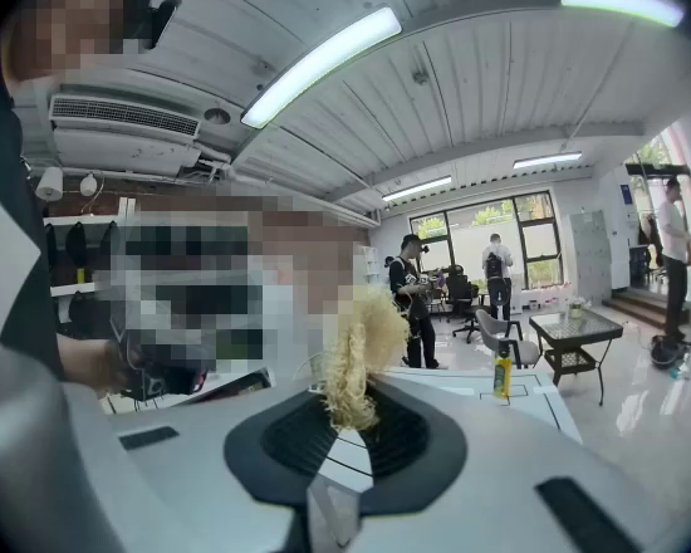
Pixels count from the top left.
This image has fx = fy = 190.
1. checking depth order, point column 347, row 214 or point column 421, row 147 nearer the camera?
Point column 421, row 147.
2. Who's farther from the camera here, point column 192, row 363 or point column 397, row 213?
Point column 397, row 213.
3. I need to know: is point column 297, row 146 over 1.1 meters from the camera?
Yes.
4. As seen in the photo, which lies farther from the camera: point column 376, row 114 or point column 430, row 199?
Point column 430, row 199.
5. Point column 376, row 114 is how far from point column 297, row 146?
0.99 meters.
